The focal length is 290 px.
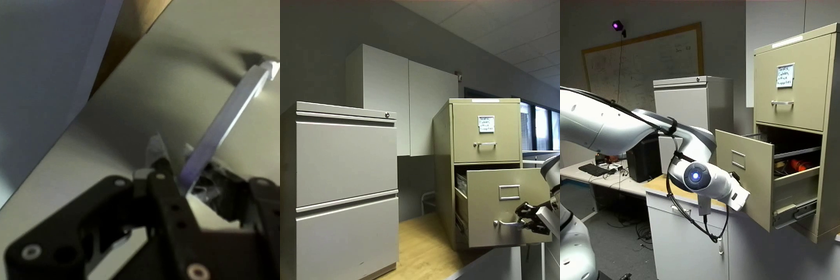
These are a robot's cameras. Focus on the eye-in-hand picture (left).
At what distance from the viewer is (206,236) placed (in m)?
0.096

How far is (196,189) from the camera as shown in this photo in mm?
161

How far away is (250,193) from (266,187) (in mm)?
12

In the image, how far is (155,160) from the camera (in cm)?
15.3

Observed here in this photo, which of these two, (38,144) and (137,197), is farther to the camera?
(38,144)

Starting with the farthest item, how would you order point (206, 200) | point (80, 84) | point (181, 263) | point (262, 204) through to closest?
1. point (80, 84)
2. point (206, 200)
3. point (262, 204)
4. point (181, 263)

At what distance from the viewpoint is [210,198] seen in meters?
0.142

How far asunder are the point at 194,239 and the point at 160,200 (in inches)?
0.90

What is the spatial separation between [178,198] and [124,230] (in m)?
0.032

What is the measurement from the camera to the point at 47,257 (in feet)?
0.260

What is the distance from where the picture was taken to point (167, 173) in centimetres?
13.4

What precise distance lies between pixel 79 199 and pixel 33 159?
40.2cm

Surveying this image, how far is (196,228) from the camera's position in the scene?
0.295 ft

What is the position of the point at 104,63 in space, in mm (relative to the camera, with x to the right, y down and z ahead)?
(-51, -109, 402)

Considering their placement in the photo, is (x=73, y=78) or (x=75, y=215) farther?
(x=73, y=78)

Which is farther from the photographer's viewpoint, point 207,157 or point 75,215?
point 207,157

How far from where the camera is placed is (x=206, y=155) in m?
0.148

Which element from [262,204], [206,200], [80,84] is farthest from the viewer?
[80,84]

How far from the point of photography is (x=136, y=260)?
84 millimetres

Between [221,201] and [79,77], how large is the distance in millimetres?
332

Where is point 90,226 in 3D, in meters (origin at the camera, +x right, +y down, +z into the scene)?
(-0.017, 0.030, 0.098)

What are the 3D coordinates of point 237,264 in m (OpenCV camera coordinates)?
(0.028, 0.036, 0.085)

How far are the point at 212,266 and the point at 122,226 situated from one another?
0.055m
